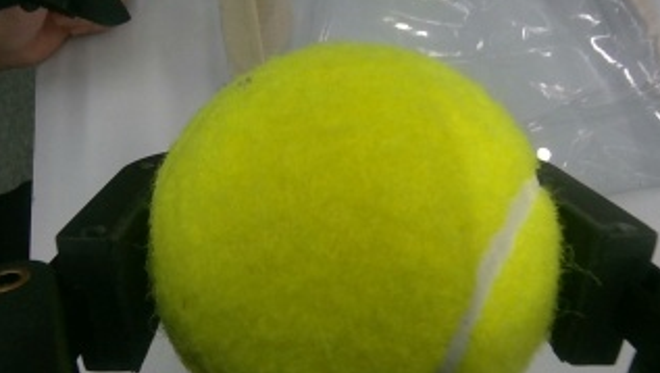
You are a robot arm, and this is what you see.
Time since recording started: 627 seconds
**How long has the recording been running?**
627 seconds

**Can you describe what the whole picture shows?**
A bright yellow-green tennis ball with a white seam sits between two dark gripper jaws. Behind it is a pale surface with some clear, shiny plastic at the upper right. Part of a hand is visible in the top left corner.

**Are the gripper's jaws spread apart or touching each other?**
The jaws are spread apart, with one on either side of the view.

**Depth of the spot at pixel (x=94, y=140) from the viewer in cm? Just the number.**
29.0

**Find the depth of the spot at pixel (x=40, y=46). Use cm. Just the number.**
29.0

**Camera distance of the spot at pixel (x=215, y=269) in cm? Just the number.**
6.6

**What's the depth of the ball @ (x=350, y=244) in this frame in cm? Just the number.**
6.4

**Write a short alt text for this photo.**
A fuzzy tennis ball between the black jaws of a gripper, seen up close.

